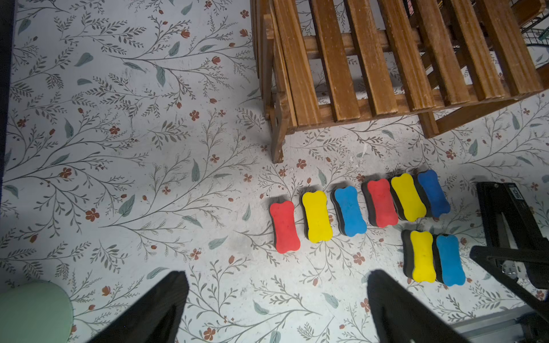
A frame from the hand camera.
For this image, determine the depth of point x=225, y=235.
29.6 cm.

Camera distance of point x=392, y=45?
20.2 cm.

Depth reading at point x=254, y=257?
29.4 cm.

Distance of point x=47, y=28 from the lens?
33.3 cm.

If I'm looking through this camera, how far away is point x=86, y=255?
27.6 cm.

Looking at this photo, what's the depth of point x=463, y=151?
35.1 cm.

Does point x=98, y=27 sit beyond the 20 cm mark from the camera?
Yes.

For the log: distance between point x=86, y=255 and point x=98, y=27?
36.1 cm.

